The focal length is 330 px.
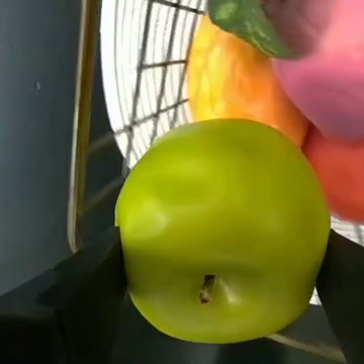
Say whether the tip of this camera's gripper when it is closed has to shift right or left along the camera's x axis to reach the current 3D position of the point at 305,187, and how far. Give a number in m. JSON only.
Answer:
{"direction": "right", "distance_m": 0.021}

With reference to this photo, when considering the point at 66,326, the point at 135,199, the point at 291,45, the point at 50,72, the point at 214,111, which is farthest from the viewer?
the point at 50,72

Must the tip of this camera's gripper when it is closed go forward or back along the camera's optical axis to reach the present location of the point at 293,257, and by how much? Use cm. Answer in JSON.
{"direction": "back", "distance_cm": 2.5}

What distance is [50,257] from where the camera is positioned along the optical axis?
1.030ft

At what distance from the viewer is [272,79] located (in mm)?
149

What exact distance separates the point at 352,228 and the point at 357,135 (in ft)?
0.40

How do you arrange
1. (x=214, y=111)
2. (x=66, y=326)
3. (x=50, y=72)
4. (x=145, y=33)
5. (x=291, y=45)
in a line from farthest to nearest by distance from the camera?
(x=50, y=72) > (x=145, y=33) > (x=214, y=111) > (x=291, y=45) > (x=66, y=326)

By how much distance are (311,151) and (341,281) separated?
94 millimetres

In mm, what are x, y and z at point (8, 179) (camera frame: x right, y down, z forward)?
(-150, -2, 285)

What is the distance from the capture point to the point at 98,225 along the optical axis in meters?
0.29

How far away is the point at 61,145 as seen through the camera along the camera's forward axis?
0.26 metres

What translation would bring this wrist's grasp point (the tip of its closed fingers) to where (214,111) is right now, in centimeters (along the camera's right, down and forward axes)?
(0.3, -5.5, 5.4)

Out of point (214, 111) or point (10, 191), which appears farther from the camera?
point (10, 191)

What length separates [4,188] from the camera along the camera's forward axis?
290 mm

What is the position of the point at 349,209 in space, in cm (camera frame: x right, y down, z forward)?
(8.8, 1.5, 16.8)

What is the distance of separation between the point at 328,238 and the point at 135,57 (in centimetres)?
17.6

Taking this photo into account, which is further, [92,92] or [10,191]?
[10,191]

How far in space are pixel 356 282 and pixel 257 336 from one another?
35mm

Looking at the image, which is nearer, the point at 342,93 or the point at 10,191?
the point at 342,93

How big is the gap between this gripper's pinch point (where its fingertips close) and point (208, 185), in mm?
32

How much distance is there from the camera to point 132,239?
90mm

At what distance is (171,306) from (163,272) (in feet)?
0.04

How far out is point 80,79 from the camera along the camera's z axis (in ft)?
0.35

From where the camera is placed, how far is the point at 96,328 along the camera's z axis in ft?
0.25

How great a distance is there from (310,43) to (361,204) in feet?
0.29

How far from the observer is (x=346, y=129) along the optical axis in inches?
5.40

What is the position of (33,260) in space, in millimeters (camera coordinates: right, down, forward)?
(-144, 76, 320)
